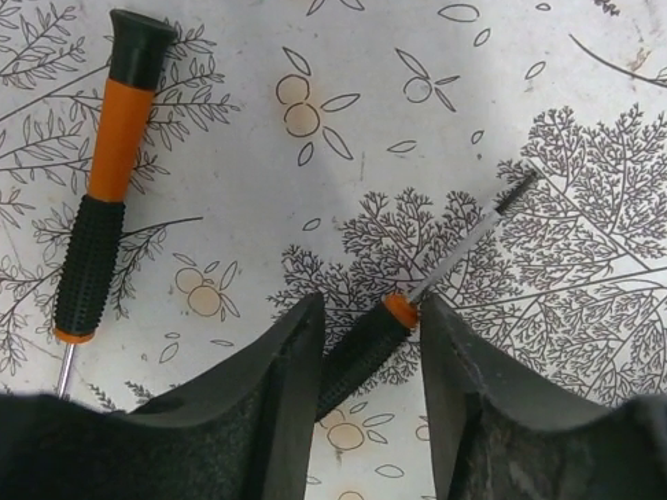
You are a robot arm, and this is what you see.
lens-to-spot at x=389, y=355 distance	15.3 centimeters
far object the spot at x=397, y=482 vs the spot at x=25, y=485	the spot at x=397, y=482
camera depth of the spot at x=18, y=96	15.6 centimeters
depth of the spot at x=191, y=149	15.1 centimeters
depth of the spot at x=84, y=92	15.2 centimeters
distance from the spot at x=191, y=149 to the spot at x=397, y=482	11.9 centimeters
